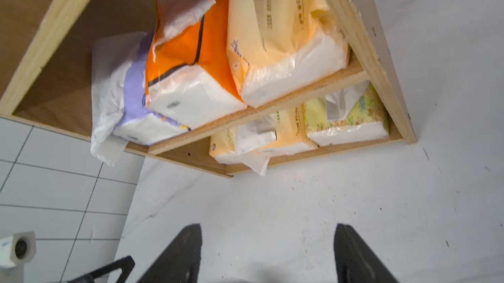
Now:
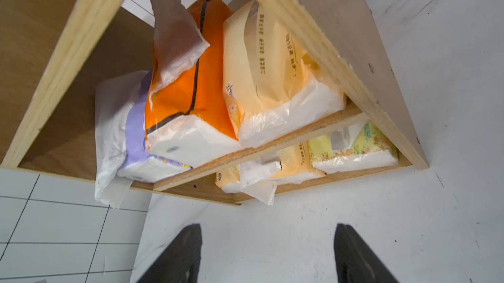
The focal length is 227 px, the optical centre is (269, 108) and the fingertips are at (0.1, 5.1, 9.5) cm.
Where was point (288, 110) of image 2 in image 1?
[294, 61]
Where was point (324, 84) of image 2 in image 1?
[331, 38]
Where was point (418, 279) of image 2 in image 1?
[399, 242]
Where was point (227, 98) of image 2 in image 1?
[230, 56]
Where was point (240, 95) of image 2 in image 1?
[245, 49]
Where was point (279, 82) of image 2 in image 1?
[286, 35]
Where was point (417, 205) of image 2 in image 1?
[403, 176]
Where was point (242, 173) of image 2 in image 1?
[237, 142]
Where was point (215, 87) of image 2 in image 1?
[219, 45]
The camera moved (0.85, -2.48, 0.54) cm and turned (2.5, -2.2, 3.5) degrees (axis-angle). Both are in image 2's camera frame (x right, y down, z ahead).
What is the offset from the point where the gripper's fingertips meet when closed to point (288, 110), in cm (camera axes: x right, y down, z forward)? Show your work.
Match in image 1: (294, 61)
Lens distortion: small, but non-square pixels can throw off triangulation
Depth ≈ 15.5 cm
Right of the camera = (x − centre x) × depth ÷ focal length = (288 − 269) × 15.5 ÷ 227 = 1.3 cm
Down from the camera = (y − centre y) × depth ÷ focal length = (110 − 108) × 15.5 ÷ 227 = 0.1 cm
Offset = (right, down, depth) − fingertips = (1.3, 0.1, 15.5) − (0.1, 5.1, 9.5) = (1.2, -5.0, 6.0) cm
Between the fingers? no
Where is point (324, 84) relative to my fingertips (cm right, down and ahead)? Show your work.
Match in image 1: (331, 38)
Lens distortion: small, but non-square pixels can throw off triangulation
Depth ≈ 14.8 cm
Right of the camera ≈ 3.6 cm
Down from the camera ≈ -1.4 cm
Offset = (right, down, depth) − fingertips = (3.6, -1.4, 14.8) − (0.1, 5.1, 9.5) = (3.5, -6.5, 5.3) cm
Between the fingers? no
